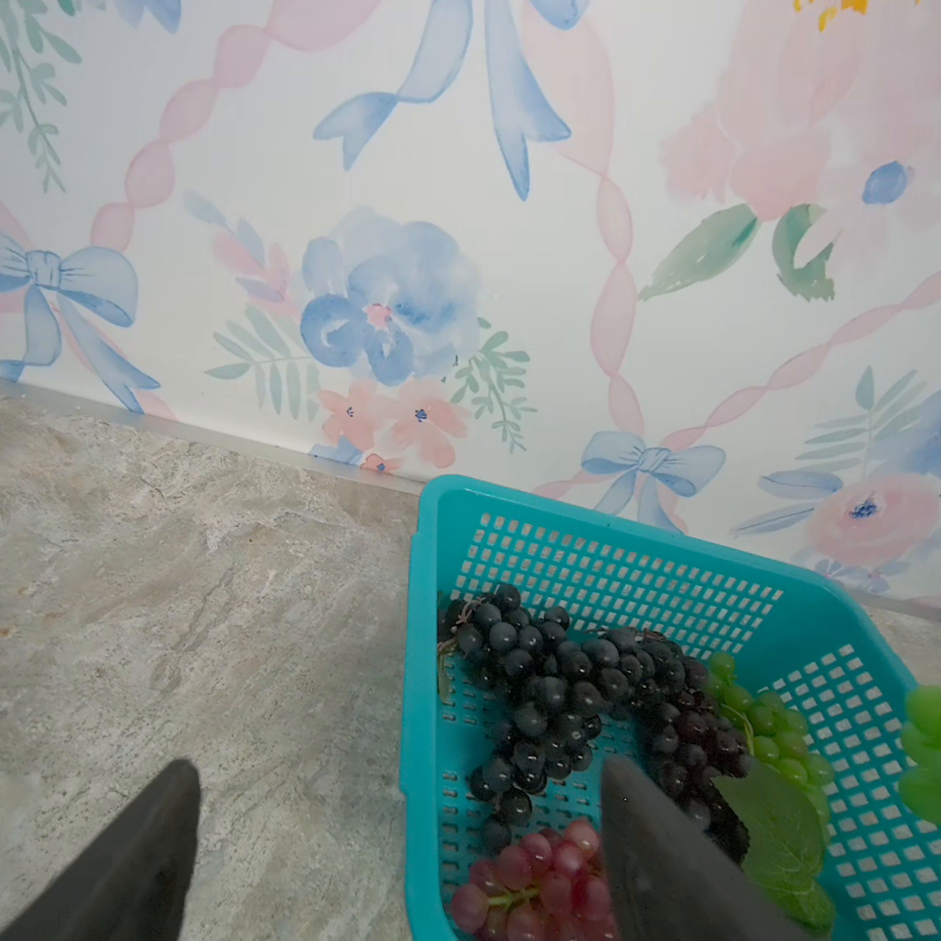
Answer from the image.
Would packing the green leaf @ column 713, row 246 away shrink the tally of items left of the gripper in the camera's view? no
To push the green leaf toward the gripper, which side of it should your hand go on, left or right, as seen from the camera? right
